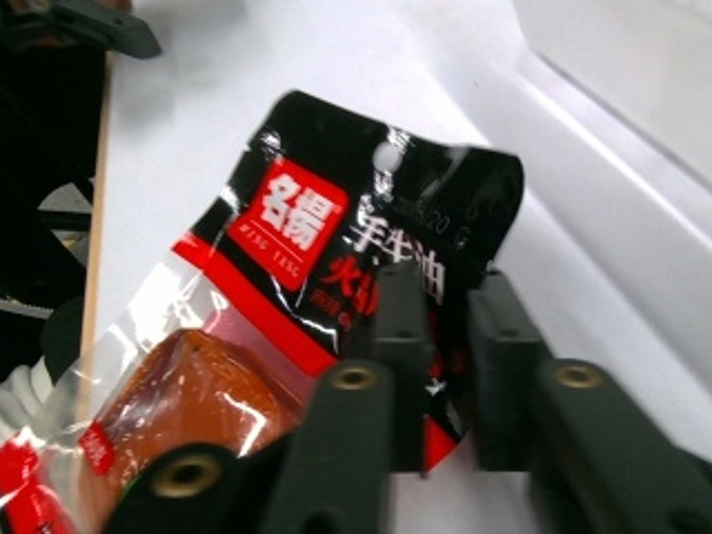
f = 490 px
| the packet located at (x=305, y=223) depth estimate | 13.9 centimetres. |
